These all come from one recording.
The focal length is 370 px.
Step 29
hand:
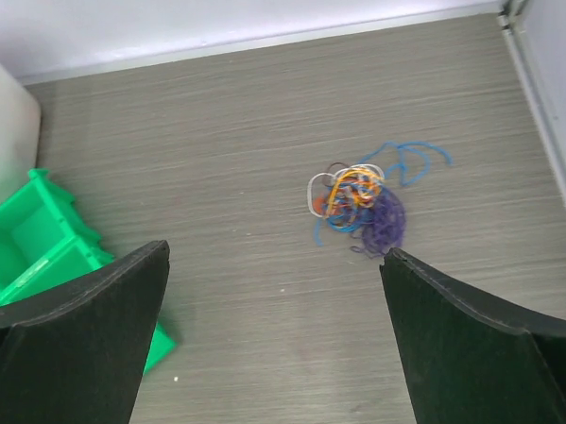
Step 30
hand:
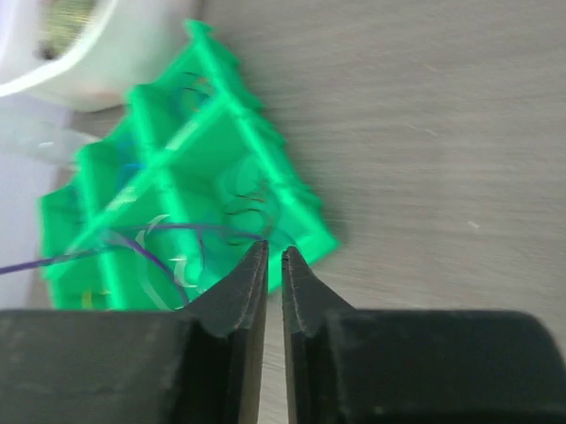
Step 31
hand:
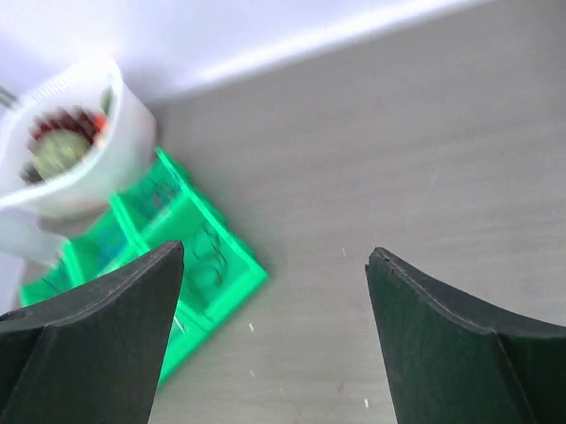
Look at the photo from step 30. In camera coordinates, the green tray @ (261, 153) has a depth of 13.0 in.
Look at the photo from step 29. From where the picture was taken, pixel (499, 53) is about 21.8 in away.
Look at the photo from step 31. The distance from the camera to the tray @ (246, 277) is 20.5 in.
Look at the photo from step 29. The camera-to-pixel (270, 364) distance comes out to 17.8 in.
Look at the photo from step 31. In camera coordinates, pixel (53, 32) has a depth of 28.7 in.
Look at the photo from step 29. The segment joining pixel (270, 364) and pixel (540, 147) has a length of 18.0 in.
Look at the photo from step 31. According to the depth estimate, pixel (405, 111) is 22.6 in from the camera.
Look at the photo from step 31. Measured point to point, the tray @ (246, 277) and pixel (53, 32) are 25.4 in apart.
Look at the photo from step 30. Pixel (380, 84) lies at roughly 14.4 in from the camera.
